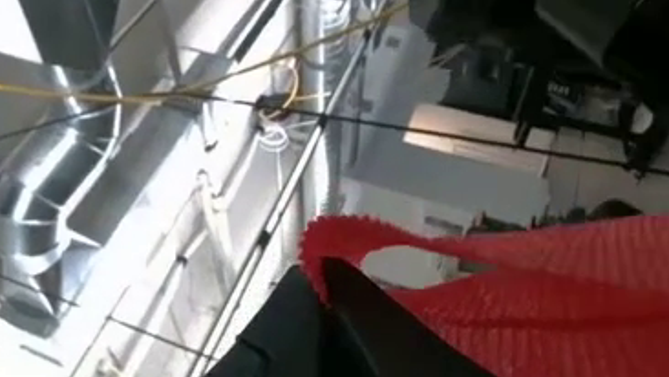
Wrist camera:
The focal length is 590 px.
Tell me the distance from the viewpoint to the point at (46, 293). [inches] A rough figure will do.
Around 98 in
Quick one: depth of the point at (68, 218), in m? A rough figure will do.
Around 2.58 m
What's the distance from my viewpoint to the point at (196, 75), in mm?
Around 3449 mm
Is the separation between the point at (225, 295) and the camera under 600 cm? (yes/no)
Yes
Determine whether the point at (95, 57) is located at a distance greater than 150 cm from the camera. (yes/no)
Yes
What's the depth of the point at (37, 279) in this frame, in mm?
Around 2431 mm
